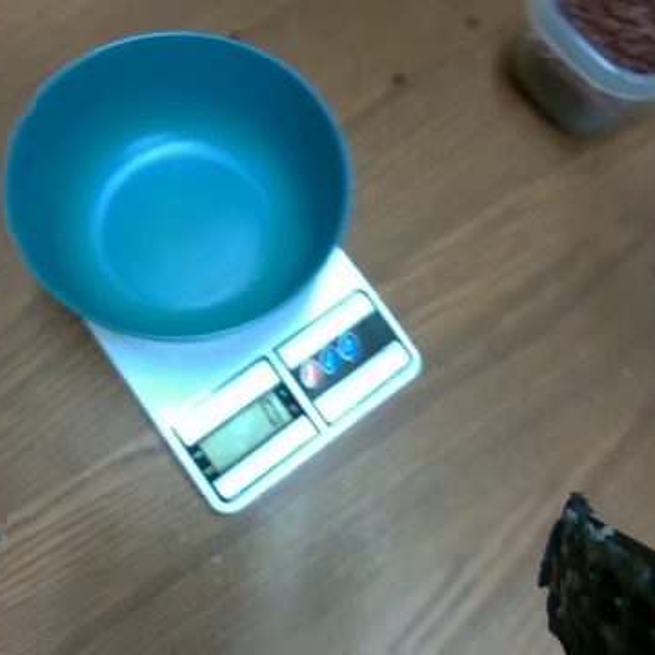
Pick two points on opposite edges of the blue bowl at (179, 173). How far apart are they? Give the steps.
Physical span ≈ 16.6 cm
Edges: (4, 185), (350, 185)
Span in the image = 350 - 4 = 346 px
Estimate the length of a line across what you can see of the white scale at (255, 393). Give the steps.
Physical span ≈ 15.2 cm
Edges: (156, 423), (367, 281)
Span in the image = √((367 - 156)² + (423 - 281)²) = 254 px
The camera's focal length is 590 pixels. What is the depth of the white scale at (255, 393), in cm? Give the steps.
Distance = focal length · physical span / span in the image = 590 · 15.2 / 254 = 35.3 cm
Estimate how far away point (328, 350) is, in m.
0.352
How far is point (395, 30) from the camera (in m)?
0.449
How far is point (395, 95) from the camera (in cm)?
43.2
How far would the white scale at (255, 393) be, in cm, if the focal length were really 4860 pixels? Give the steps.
Distance = focal length · physical span / span in the image = 4860 · 15.2 / 254 = 290.8 cm
